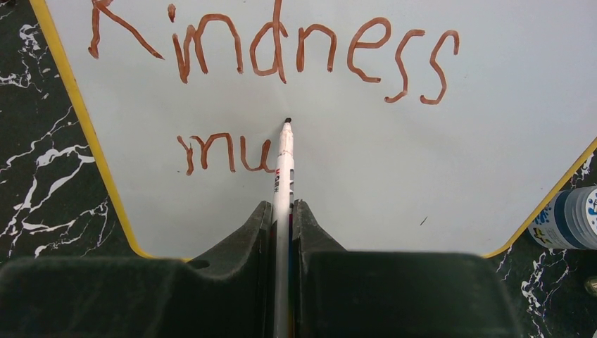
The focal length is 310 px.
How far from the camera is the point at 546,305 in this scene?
342mm

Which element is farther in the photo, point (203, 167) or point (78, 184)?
point (78, 184)

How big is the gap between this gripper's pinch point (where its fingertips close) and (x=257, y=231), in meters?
0.05

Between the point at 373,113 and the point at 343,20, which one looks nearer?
the point at 343,20

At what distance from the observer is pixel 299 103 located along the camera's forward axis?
7.19 inches

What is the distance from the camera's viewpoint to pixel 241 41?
158mm

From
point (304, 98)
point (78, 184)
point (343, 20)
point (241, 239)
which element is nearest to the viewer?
point (241, 239)

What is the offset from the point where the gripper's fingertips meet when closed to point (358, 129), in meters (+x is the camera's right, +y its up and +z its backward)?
(0.046, 0.045, -0.048)

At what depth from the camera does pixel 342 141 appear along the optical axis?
202 mm

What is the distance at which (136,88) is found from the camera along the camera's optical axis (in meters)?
0.17

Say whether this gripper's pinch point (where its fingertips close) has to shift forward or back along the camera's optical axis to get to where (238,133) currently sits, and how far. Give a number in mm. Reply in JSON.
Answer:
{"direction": "forward", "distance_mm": 43}

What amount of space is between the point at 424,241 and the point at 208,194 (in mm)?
196

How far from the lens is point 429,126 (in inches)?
7.88

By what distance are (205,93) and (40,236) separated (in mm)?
230

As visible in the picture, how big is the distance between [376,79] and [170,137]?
0.13m

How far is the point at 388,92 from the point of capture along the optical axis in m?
0.18

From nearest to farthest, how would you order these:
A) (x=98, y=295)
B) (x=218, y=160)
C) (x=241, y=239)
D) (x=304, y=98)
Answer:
(x=98, y=295) → (x=241, y=239) → (x=304, y=98) → (x=218, y=160)

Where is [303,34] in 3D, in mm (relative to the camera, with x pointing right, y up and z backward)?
(2, 71, -158)

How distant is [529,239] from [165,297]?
1.435 ft

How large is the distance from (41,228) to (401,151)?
0.32m

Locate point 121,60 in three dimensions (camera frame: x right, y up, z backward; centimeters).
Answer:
(-9.3, 5.9, -15.9)

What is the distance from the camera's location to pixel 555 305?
0.34 meters

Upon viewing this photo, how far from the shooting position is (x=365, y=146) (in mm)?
207

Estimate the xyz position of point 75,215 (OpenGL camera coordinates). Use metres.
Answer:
(-0.208, -0.040, -0.281)

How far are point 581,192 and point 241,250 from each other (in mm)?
376

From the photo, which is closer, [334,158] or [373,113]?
[373,113]

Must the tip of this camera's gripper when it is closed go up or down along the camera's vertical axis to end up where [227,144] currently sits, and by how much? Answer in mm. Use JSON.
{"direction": "up", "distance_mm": 35}
